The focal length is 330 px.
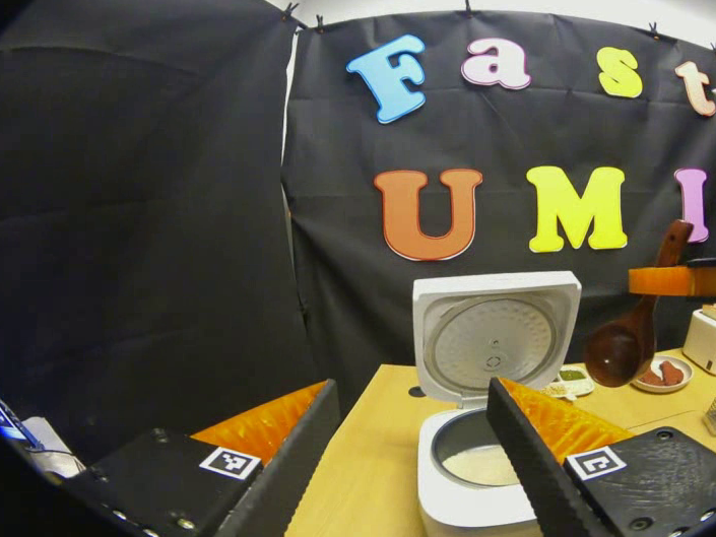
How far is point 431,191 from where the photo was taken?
2.977ft

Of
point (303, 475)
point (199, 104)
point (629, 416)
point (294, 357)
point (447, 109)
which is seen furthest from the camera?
point (294, 357)

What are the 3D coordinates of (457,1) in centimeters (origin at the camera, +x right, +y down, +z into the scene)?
(28.9, -109.4, 74.5)

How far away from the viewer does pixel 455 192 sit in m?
0.888

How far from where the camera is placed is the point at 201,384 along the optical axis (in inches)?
28.04

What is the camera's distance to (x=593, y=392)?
0.570m

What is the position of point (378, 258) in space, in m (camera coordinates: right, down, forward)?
(0.060, -0.034, 0.970)

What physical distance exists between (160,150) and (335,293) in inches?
27.33

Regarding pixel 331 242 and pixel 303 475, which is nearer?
pixel 303 475

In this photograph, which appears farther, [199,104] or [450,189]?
[450,189]

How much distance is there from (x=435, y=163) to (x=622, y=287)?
0.726m

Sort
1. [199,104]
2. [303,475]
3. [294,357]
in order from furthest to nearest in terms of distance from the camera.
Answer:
[294,357]
[199,104]
[303,475]

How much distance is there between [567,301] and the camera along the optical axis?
0.362m

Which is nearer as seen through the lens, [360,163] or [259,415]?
[259,415]

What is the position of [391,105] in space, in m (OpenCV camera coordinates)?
(0.083, -0.575, 0.890)

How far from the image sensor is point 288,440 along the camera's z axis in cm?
9.5

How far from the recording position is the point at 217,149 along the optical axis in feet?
2.437

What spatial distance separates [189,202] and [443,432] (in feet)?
2.439

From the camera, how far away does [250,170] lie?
851mm

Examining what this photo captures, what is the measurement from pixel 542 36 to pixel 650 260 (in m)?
0.921

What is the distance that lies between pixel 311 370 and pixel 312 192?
673 mm

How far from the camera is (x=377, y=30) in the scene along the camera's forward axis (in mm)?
838

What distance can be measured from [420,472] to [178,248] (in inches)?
27.17
